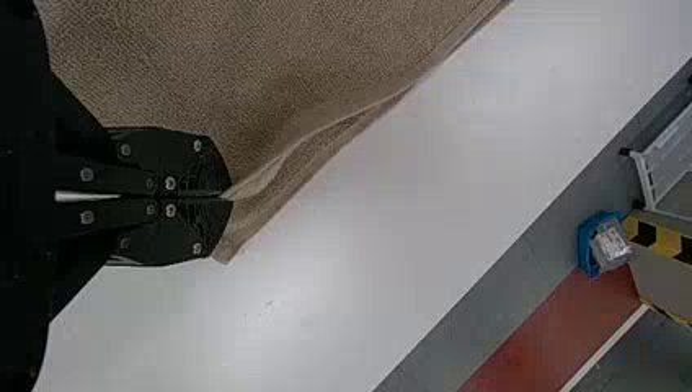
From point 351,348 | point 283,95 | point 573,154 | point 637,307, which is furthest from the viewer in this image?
point 637,307

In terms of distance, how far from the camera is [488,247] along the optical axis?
0.349 metres

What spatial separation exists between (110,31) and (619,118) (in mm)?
441

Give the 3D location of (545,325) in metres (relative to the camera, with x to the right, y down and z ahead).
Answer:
(1.074, 0.725, 1.940)

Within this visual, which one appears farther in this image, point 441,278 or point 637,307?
point 637,307

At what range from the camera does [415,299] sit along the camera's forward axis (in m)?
0.332

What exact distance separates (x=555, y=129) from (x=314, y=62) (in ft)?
0.800

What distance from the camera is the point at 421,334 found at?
13.79 inches

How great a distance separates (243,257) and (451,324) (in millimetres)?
1563

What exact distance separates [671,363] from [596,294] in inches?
63.43

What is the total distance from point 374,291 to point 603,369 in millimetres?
2932

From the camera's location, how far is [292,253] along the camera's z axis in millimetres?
267

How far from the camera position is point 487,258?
0.353 metres

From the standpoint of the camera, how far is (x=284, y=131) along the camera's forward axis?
0.227 metres

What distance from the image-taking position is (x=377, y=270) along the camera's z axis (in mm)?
304

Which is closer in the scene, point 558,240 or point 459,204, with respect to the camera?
point 459,204

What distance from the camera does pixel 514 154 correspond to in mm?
323

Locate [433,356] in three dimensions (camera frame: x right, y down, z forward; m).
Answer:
(0.382, 0.756, 1.643)

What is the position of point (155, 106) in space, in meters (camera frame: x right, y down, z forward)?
(-0.111, -0.050, 0.200)

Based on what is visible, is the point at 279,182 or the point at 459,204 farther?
the point at 459,204

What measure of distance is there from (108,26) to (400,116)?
0.607ft

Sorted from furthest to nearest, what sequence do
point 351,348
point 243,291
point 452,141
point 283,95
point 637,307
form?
point 637,307 > point 351,348 > point 452,141 > point 243,291 > point 283,95

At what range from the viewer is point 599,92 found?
0.341m
